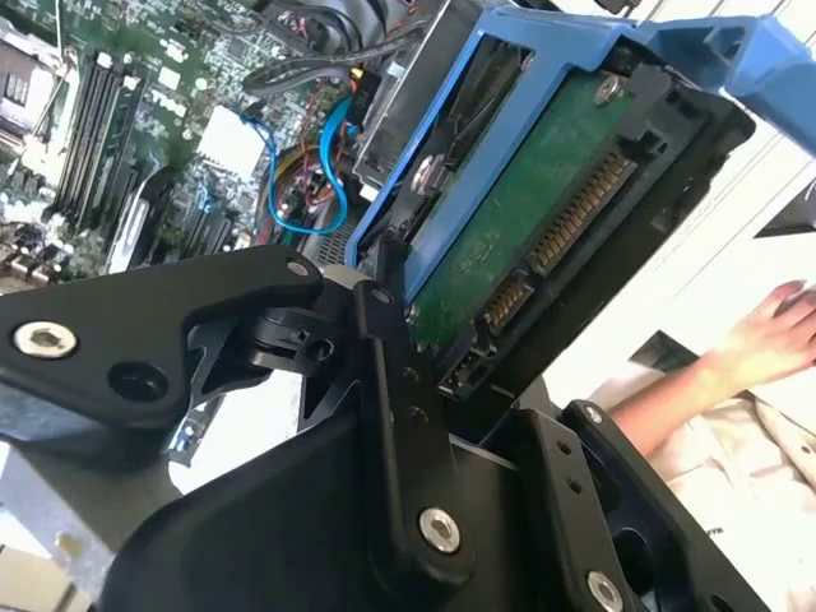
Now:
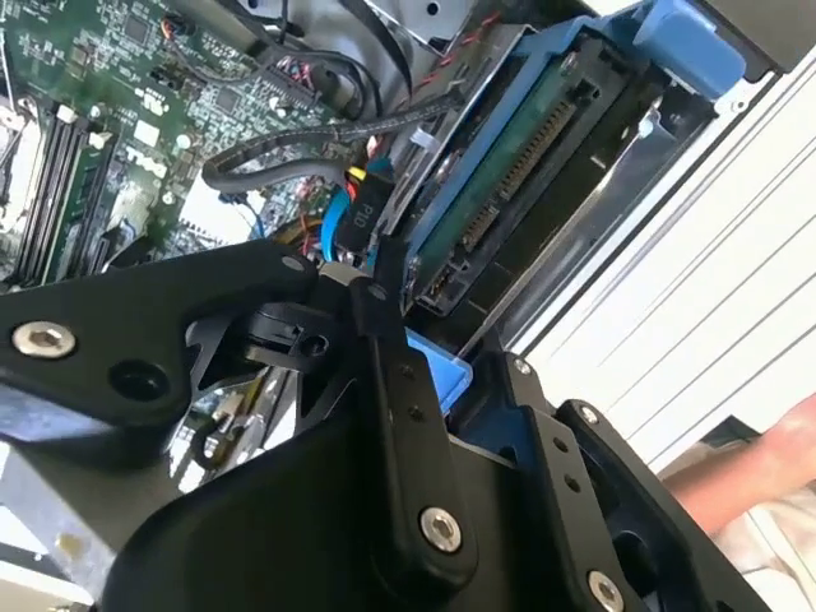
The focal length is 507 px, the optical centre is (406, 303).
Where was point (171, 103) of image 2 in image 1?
[190, 52]
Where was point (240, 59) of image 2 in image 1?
[247, 14]
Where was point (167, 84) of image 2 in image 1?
[188, 35]
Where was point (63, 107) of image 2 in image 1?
[102, 54]
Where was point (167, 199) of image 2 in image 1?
[186, 136]
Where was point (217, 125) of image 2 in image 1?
[228, 71]
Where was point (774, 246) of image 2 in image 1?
hidden
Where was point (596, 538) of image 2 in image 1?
on the gripper
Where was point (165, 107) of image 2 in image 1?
[185, 55]
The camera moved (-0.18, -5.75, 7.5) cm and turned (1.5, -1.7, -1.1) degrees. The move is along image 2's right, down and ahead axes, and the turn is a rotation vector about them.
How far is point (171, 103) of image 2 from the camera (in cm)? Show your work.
Match in image 1: (190, 52)
Lens distortion: small
With the camera's turn undone = (190, 52) rotated by (-1.5, 1.7, 1.1) degrees = (215, 67)
Parallax in x = 215 - 171 = 44 px
Pixels from centre = 215 - 406 = -191 px
Depth = (focal length * move right - pixels from centre * move ahead) / parallax = (507 * (-0.18) - (-191) * 7.5) / 44 = (-91.26 - (-1432.5)) / 44 = 1341.24 / 44 = 30.5 cm
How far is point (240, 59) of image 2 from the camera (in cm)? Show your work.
Match in image 1: (247, 14)
Lens distortion: small
With the camera's turn undone = (247, 14) rotated by (-1.5, 1.7, 1.1) degrees = (271, 31)
Parallax in x = 271 - 240 = 31 px
Pixels from centre = 271 - 406 = -135 px
Depth = (focal length * move right - pixels from centre * move ahead) / parallax = (507 * (-0.18) - (-135) * 7.5) / 31 = (-91.26 - (-1012.5)) / 31 = 921.24 / 31 = 29.7 cm
